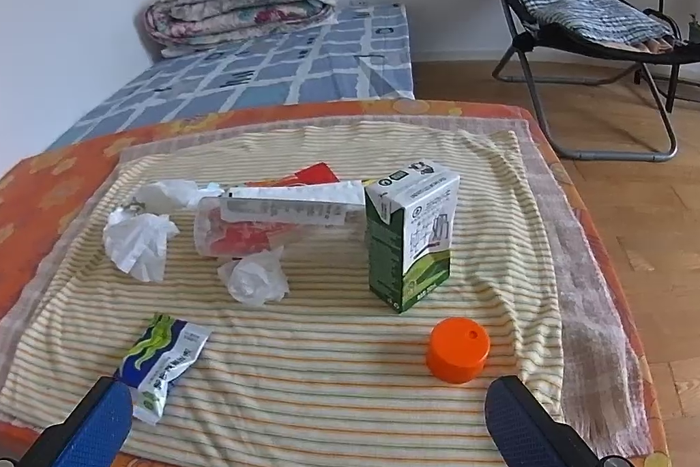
### After trading the spots of the orange cap at pixel x=456, y=350 and the crumpled tissue, which way would the orange cap at pixel x=456, y=350 have moved in the picture, left or right?
Left

### Loading items starting from the right side of the image, is the orange cap at pixel x=456, y=350 loaded after or before the crumpled tissue?
Before

### Seen through the front of a slide of this image, which side holds the blue-green snack packet at pixel x=163, y=364, left or right?
Left

